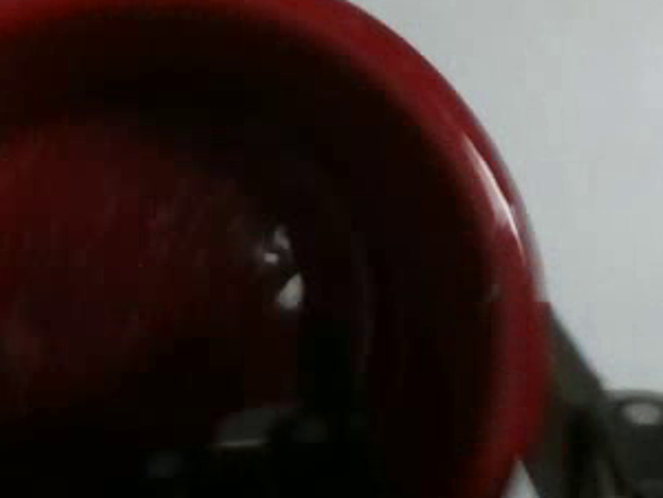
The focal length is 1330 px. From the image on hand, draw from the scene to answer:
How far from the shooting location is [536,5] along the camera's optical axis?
27.8cm

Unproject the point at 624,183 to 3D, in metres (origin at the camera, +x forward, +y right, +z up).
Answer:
(0.280, 0.060, 0.013)

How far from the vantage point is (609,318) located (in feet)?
0.918

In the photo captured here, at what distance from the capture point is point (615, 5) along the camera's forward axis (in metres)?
0.280

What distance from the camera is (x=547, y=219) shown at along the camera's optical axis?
27.8 centimetres

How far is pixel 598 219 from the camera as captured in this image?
280 mm

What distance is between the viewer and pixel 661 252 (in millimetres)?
281

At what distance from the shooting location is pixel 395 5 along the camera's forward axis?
0.898ft

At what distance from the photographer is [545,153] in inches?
10.95

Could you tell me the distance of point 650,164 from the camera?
28.1 centimetres
